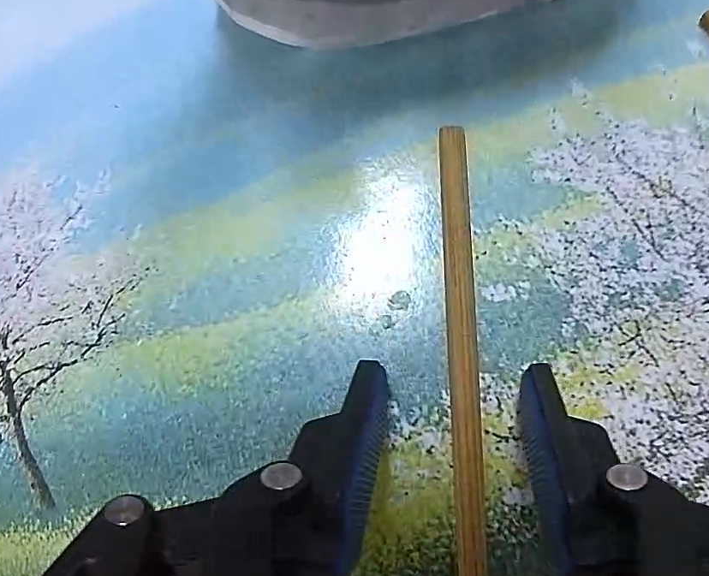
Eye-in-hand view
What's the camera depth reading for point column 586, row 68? About 15.0 cm
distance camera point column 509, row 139 About 14.8 cm
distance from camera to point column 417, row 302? About 14.1 cm
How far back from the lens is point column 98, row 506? About 13.9 cm
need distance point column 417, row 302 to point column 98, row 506 About 11.6 cm
